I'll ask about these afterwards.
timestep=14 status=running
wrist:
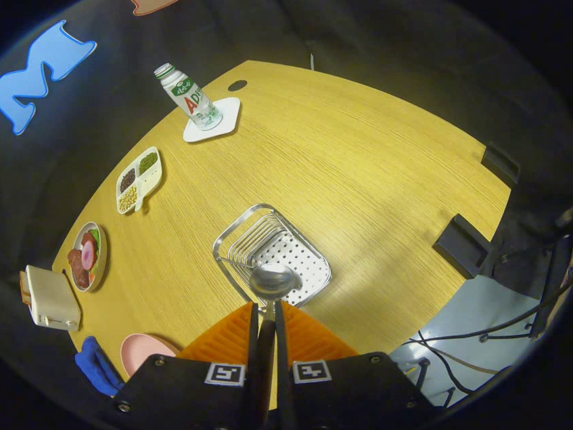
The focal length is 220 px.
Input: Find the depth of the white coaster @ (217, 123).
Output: 46.0 centimetres.
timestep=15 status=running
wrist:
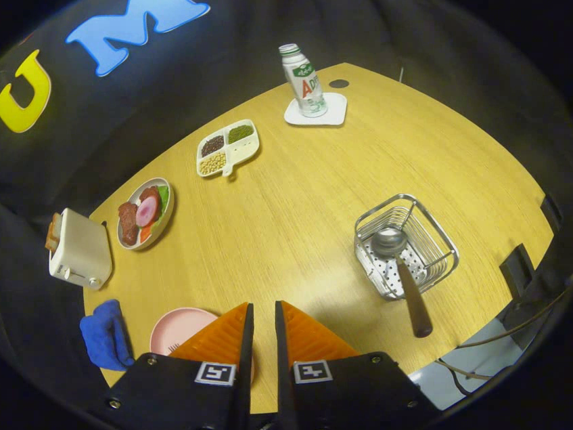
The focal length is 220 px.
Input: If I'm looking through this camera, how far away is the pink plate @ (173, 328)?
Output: 28.9 centimetres.
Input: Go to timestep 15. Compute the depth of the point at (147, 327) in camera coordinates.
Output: 31.4 centimetres.
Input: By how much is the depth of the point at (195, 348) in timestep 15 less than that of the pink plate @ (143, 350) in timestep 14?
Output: 18.0 centimetres.
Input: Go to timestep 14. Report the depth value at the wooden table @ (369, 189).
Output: 29.7 centimetres.
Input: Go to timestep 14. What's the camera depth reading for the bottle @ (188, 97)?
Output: 37.0 centimetres.
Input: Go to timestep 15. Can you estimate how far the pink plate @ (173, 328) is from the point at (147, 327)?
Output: 9.1 centimetres.
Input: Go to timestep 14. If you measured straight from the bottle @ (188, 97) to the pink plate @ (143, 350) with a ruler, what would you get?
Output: 57.7 centimetres.
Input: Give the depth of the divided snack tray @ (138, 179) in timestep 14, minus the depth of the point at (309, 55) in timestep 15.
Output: -14.9 centimetres.
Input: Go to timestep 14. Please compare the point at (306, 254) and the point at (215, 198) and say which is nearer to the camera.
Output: The point at (306, 254).
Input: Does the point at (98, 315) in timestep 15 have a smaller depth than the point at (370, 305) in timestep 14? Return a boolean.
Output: False
